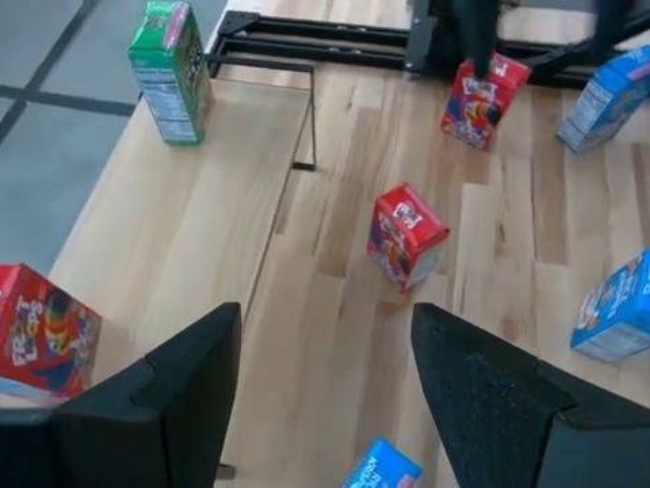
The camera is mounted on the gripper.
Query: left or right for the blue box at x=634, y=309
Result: Right
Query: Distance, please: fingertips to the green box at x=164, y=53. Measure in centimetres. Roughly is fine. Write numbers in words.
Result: Thirty-four centimetres
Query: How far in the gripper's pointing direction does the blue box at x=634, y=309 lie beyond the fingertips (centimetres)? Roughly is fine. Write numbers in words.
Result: Twenty-five centimetres
